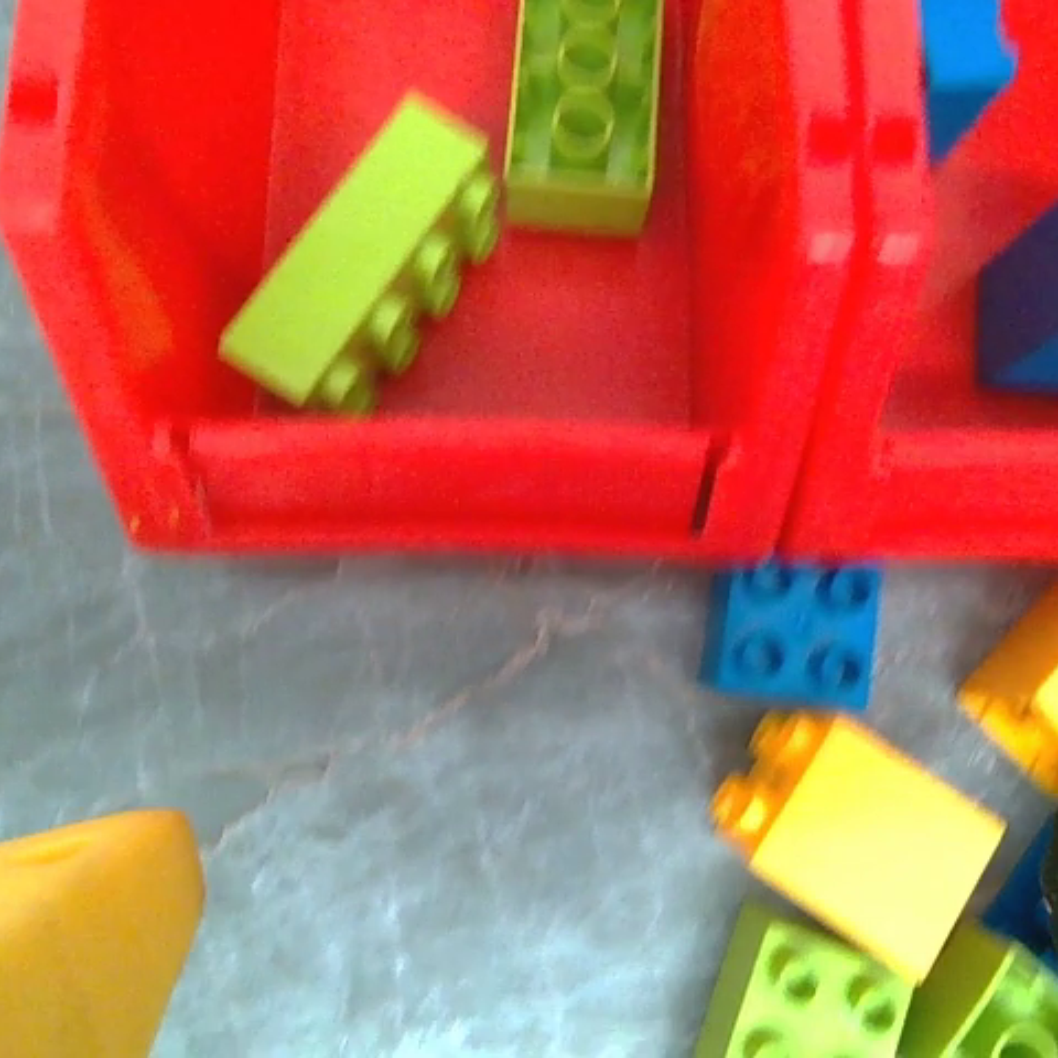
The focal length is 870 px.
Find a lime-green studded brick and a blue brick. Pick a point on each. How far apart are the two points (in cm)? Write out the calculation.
Lime-green studded brick: at (375, 263), depth: about 16.6 cm
Blue brick: at (792, 629), depth: about 17.7 cm
Difference in the image plane: about 10.9 cm
Depth difference = 17.7 - 16.6 = 1.1 cm
Straight-line distance = sqrt(difference in the image plane^2 + depth difference^2) = sqrt(10.9^2 + 1.1^2) = 11.0 cm
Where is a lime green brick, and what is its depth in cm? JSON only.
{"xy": [796, 992], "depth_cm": 16.6}
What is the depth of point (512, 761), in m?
0.186
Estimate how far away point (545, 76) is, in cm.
19.1
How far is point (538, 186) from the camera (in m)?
0.186
